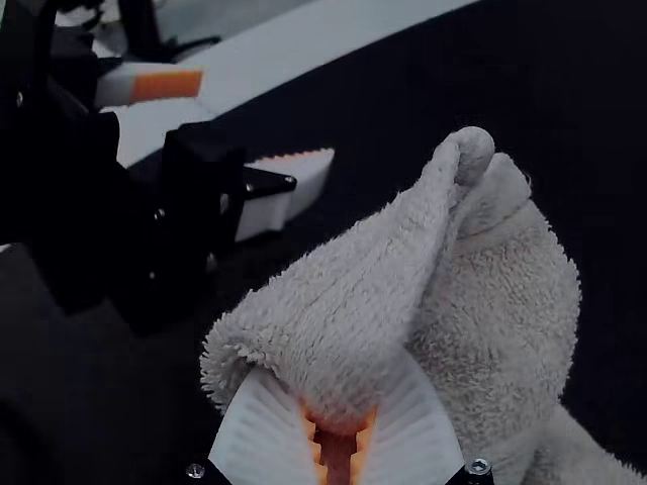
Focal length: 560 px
Tell me the distance between the camera and the point at [460, 83].
Answer: ~38.8 cm.
Which of these is closer to the viewer: the point at [326, 15] or the point at [401, 173]?
Answer: The point at [401, 173].
How far from the camera would you say the point at [429, 30] is?
Answer: ~47.1 cm.
Would you say the point at [368, 123] sits under 20 cm away from the camera? (Y/N)
Answer: N.
